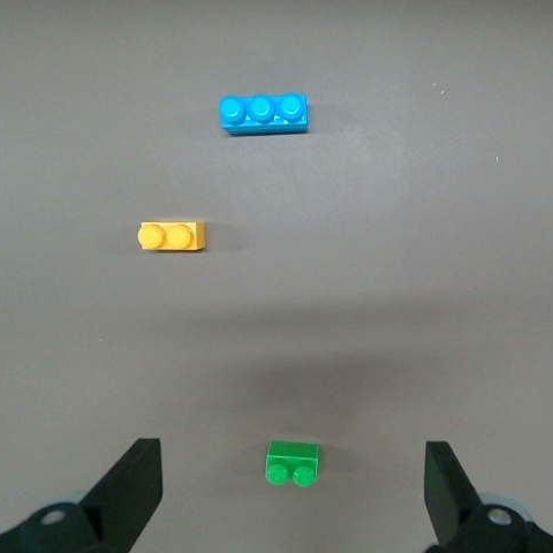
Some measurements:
<question>gripper pushed 50 centimetres where it points... still short of the yellow block? Reply YES or NO.</question>
<answer>NO</answer>
<question>Q: in the gripper's frame, how should the end effector translate to align with the yellow block (centimetres)? A rough figure will do. Spell it out.</question>
<answer>left: fifteen centimetres; up: eight centimetres</answer>
